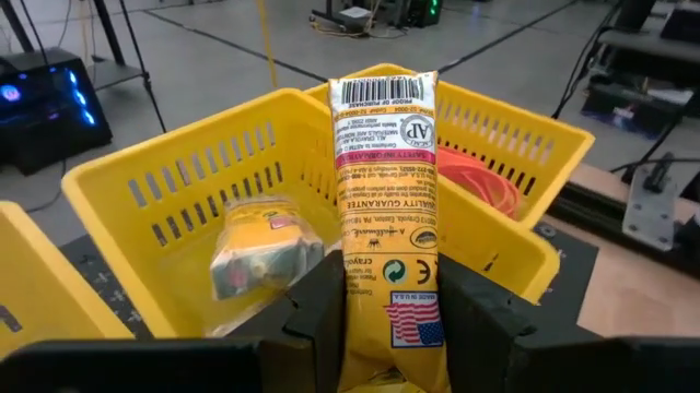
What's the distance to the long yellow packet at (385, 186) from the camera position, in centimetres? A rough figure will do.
9 centimetres
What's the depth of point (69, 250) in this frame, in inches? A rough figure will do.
7 inches
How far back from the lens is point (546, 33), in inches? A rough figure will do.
169 inches
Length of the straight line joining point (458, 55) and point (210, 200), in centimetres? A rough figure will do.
376 centimetres
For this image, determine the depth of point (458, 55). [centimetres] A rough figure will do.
348 centimetres
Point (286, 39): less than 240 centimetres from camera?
No
